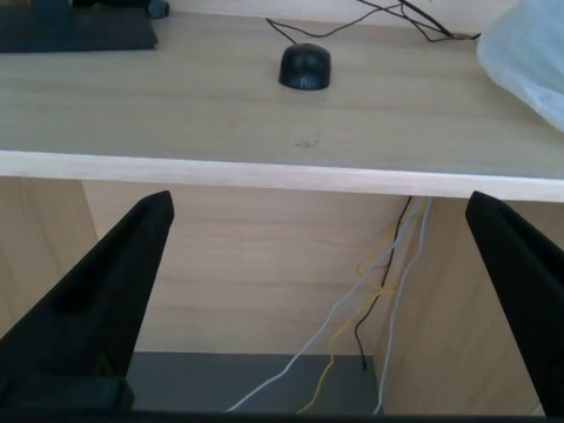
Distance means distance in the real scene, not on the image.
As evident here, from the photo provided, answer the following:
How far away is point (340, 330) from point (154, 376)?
0.52 metres

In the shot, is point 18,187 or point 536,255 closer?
point 536,255

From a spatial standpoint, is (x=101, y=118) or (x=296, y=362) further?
(x=296, y=362)

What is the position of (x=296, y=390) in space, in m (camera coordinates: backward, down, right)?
(-1.008, 0.478, 0.040)

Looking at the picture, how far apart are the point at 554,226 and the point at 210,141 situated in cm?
42.4

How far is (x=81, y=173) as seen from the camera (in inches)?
9.85

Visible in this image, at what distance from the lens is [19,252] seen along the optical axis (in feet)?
1.92

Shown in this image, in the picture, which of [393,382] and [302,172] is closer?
[302,172]

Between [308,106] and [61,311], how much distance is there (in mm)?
280

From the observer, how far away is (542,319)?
0.09 meters

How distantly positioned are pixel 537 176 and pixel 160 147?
255mm

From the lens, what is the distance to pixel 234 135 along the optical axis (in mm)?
277

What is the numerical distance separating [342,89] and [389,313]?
73.6 cm

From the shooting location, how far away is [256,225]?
2.703 feet

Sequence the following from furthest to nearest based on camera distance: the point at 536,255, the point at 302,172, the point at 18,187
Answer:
1. the point at 18,187
2. the point at 302,172
3. the point at 536,255

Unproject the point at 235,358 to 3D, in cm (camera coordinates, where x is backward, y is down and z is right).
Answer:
(-106.1, 41.1, -12.8)

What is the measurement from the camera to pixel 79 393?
64 millimetres

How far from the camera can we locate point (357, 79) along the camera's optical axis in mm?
391

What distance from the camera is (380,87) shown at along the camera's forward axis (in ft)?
1.23

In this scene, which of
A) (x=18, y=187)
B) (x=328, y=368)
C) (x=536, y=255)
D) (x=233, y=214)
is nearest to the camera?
(x=536, y=255)

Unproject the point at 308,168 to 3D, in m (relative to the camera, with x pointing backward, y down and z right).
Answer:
(-0.247, -0.027, 0.017)

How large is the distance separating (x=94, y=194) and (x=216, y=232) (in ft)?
0.82

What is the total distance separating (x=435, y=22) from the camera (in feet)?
1.89
